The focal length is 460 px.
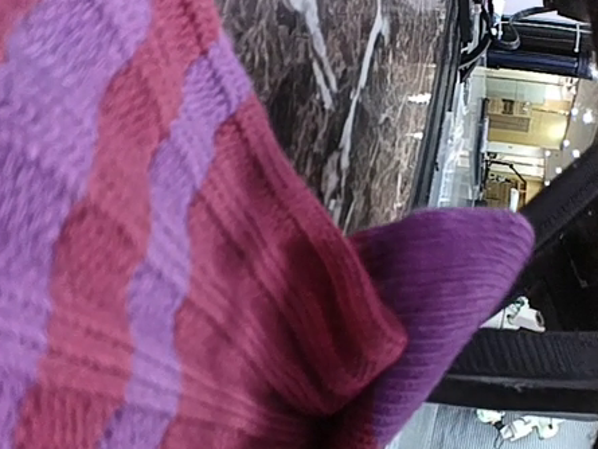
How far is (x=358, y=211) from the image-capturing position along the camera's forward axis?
143 millimetres

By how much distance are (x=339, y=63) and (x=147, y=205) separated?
0.263 ft

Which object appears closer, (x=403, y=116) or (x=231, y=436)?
(x=231, y=436)

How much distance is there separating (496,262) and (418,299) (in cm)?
1.6

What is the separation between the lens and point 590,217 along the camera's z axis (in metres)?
0.091

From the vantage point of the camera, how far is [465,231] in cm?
7.9

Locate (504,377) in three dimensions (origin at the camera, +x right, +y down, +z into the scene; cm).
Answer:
(4.0, 3.0, 8.2)

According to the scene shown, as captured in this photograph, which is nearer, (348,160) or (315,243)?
(315,243)

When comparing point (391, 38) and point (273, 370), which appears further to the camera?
point (391, 38)

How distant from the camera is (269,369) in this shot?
73mm

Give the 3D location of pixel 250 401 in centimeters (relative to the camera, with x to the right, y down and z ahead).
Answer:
(-0.8, 2.8, 6.9)

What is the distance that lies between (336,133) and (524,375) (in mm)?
73

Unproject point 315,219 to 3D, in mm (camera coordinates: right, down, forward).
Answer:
(3, -1, 74)

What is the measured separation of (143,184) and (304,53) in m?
0.060

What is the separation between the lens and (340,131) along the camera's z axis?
0.392 feet

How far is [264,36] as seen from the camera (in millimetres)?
78

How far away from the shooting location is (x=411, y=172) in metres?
0.217

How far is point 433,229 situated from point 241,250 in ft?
0.117

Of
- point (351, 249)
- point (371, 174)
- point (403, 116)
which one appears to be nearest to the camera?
point (351, 249)

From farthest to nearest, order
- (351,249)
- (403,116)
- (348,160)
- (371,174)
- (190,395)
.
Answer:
1. (403,116)
2. (371,174)
3. (348,160)
4. (351,249)
5. (190,395)

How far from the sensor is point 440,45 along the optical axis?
0.264m

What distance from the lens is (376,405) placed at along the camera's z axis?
0.260ft

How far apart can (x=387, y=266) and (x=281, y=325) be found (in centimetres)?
2.2
